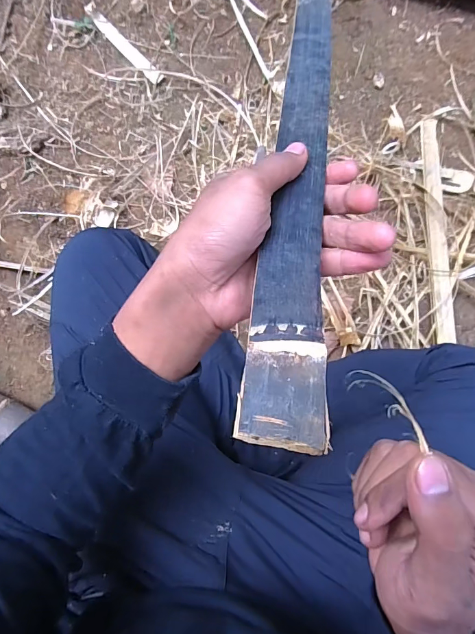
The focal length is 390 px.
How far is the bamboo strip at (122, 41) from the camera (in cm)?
69.4
